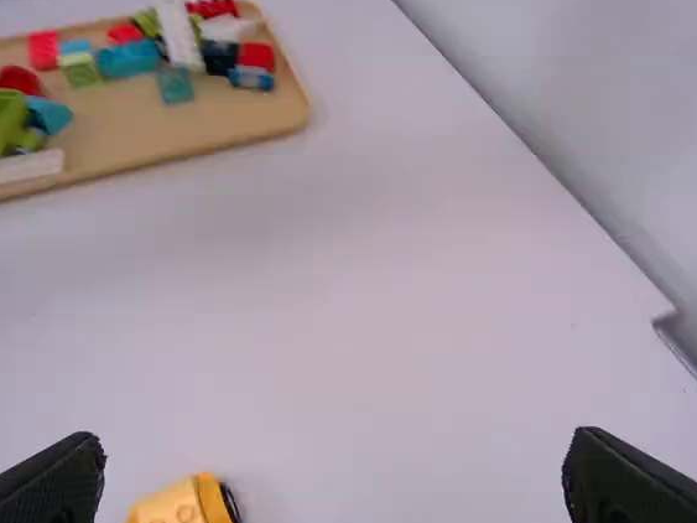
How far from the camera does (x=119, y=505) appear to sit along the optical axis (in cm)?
28.9

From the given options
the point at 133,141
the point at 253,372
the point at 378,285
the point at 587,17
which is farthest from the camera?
the point at 133,141

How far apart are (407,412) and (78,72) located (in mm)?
486

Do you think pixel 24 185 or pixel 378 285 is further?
pixel 24 185

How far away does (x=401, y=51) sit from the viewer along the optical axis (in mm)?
595

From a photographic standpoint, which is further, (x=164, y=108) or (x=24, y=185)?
(x=164, y=108)

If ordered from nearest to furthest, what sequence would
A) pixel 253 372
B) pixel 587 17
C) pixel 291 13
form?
pixel 253 372, pixel 587 17, pixel 291 13

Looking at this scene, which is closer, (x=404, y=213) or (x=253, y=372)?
(x=253, y=372)

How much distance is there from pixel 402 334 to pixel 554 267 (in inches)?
5.76

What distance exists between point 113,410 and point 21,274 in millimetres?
153

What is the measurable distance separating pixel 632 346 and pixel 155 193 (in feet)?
1.37

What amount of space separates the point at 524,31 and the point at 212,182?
13.48 inches

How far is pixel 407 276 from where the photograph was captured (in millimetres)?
398

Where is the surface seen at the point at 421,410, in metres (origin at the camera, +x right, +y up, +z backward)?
(0.050, -0.103, -0.332)

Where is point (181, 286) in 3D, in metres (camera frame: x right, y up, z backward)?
(-0.134, -0.020, -0.384)

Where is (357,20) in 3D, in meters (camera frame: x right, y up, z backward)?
(0.011, 0.310, -0.635)

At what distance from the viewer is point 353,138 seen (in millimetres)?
497

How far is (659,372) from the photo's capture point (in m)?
0.36

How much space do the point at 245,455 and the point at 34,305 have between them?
8.26 inches

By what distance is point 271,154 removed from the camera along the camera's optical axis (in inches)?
18.87

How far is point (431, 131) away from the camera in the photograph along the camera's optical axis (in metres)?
0.51

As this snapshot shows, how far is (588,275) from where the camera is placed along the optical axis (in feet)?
1.33

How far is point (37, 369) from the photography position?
338mm
